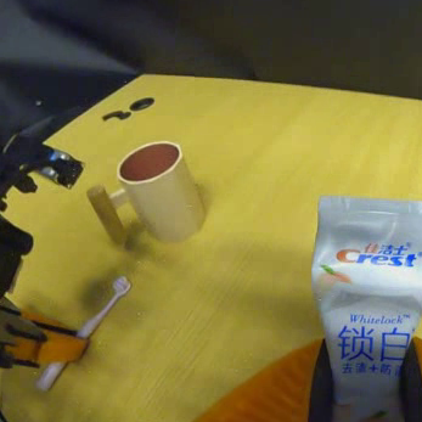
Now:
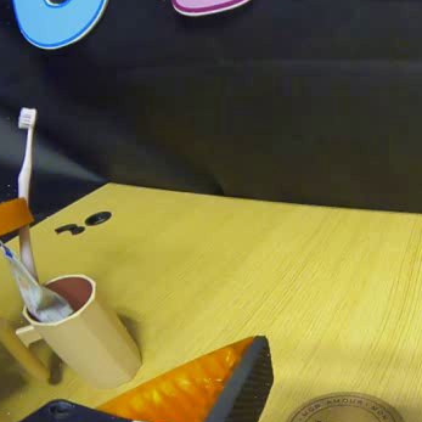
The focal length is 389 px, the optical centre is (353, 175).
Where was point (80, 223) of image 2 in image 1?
[126, 109]
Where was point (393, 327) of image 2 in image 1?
[404, 183]
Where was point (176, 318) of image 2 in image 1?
[230, 181]
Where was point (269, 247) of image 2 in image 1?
[304, 124]
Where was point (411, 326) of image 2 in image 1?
[417, 183]
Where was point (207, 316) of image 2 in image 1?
[259, 175]
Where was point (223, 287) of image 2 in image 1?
[269, 154]
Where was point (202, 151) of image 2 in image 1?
[245, 46]
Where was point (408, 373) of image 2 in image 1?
hidden
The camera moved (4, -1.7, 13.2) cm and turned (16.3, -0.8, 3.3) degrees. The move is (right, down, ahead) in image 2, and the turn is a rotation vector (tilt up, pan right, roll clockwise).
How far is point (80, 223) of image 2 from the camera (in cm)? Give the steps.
Same point in image 1: (126, 109)
Lens distortion: too large to triangulate
Depth ~ 58.9 cm
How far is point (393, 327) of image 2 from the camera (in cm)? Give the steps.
Same point in image 1: (404, 183)
Lens distortion: too large to triangulate
Depth ~ 34.6 cm
